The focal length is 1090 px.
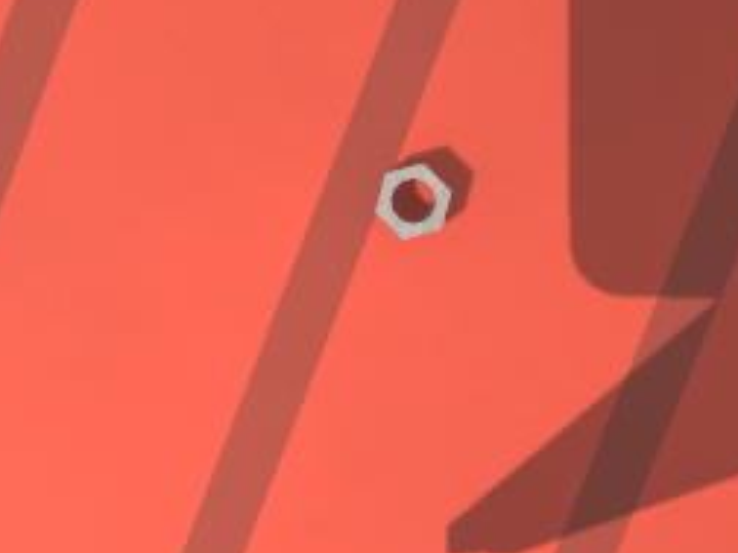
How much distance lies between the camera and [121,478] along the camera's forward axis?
0.164 meters

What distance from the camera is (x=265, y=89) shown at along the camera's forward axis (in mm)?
157

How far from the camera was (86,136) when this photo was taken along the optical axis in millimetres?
159

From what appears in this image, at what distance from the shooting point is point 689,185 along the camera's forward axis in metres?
0.157

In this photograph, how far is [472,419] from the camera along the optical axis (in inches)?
6.35

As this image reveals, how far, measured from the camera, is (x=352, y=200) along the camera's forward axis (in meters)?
0.158
